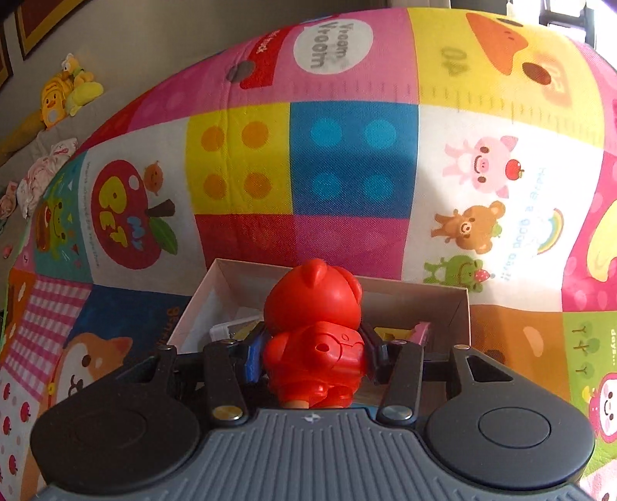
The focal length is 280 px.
Camera distance of the spot at x=459, y=86? (Unit: centimetres)
17cm
How much more depth does the spot at x=155, y=132 have than the spot at x=332, y=298? (Unit: centimetres)
13cm
distance from camera to the spot at x=203, y=308? (Unit: centimetres)
21cm
Find the distance between the spot at x=298, y=45 and the camera. (Unit: centimetres)
20cm
which of the spot at x=400, y=222 and the spot at x=141, y=86 does the camera see from farther away
the spot at x=141, y=86
